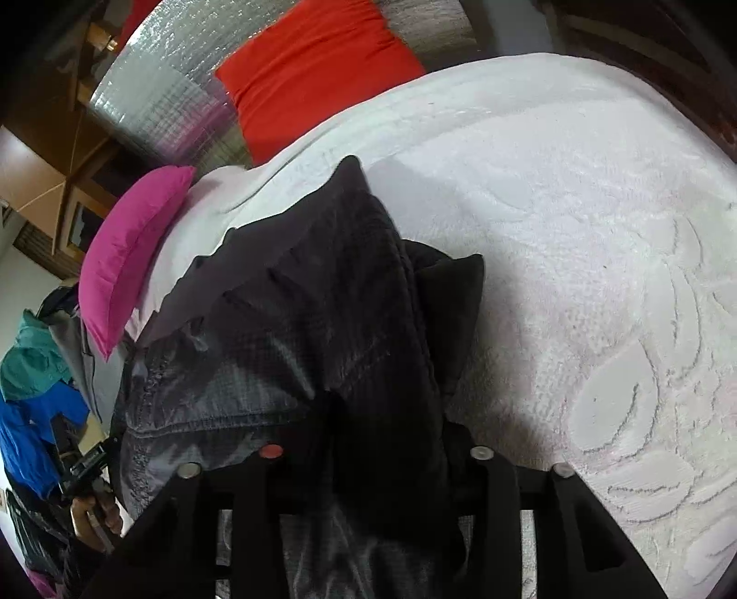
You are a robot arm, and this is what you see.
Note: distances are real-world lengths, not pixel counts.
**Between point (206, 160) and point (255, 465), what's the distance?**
~94.3 cm.

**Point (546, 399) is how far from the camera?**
~10.2 cm.

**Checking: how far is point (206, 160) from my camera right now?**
~66.4 cm.

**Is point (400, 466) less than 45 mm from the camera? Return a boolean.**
False

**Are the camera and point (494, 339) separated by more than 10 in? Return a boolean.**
False

